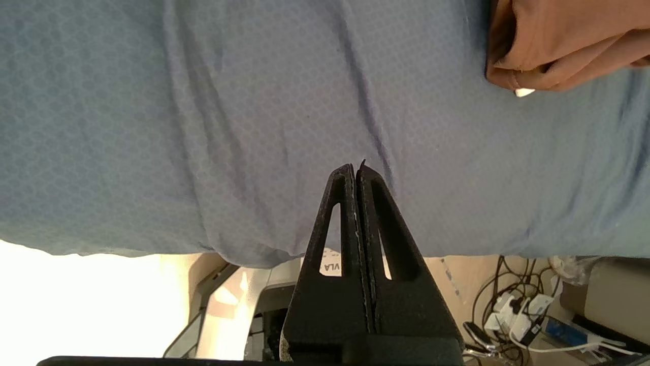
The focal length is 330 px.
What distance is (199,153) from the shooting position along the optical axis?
0.217m

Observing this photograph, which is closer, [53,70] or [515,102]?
[53,70]

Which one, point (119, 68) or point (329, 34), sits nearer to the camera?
point (119, 68)

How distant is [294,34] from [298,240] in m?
0.162

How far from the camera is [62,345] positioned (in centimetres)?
71.2

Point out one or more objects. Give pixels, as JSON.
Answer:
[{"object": "white label", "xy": [331, 267]}]

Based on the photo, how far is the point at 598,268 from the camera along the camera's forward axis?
1.195 m

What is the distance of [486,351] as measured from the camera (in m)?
1.191

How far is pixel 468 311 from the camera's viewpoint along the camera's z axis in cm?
110.3

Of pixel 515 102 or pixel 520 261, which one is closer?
pixel 515 102

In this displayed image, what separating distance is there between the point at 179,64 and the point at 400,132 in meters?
0.184

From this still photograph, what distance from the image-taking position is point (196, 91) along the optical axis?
211 mm

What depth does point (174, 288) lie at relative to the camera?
2.586ft

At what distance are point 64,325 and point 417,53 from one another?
2.836ft

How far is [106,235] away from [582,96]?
48.6 centimetres

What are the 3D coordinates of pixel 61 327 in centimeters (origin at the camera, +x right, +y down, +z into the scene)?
(-56.2, 29.4, 70.5)

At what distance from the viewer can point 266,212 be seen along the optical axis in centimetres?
25.5

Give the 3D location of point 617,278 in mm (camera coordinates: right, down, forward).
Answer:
(1011, 310, 1150)
